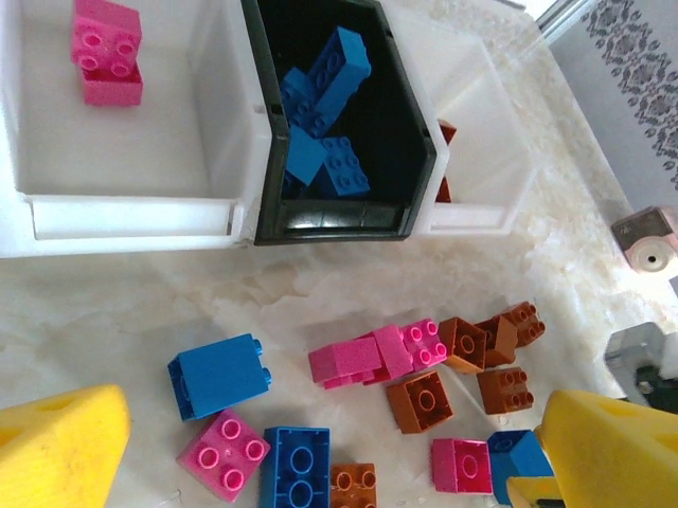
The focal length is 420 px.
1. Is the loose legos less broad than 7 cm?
Yes.
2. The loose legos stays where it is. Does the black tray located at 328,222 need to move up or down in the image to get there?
down
